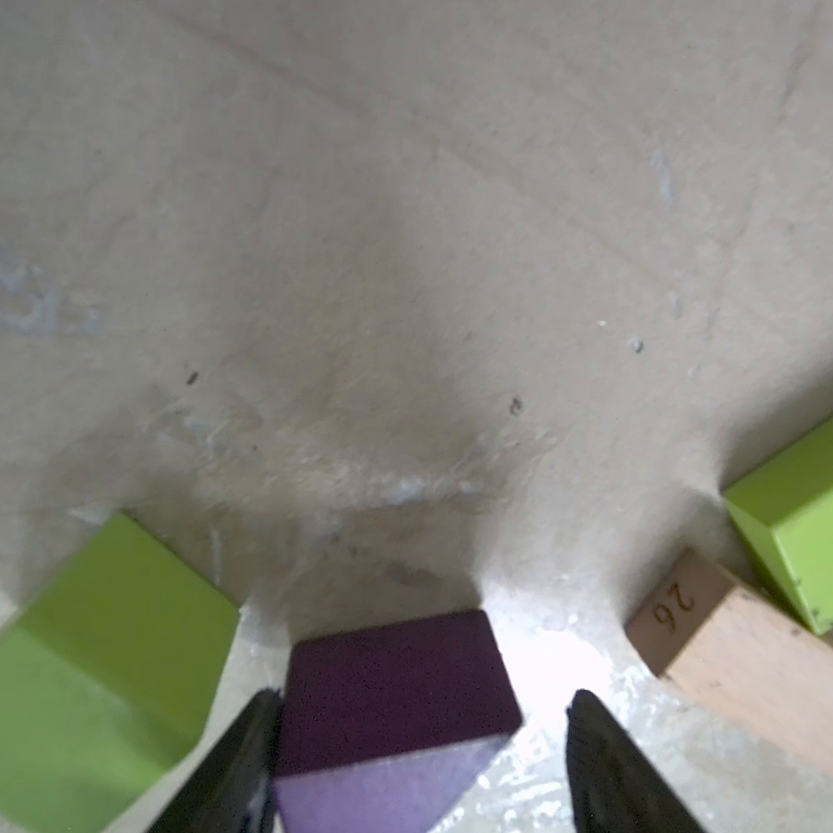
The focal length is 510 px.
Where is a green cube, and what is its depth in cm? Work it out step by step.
Location: (66, 719)
Endpoints: (9, 625), (163, 774)
Apparent size = sqrt((163 - 9)^2 + (774 - 625)^2) = 214 px
Actual size: about 3.0 cm
Depth = focal length * actual size / apparent size = 510 * 3.0 / 214 = 7.1 cm
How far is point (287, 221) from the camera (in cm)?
8.2
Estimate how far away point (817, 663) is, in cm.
10.5
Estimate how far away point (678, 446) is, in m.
0.103
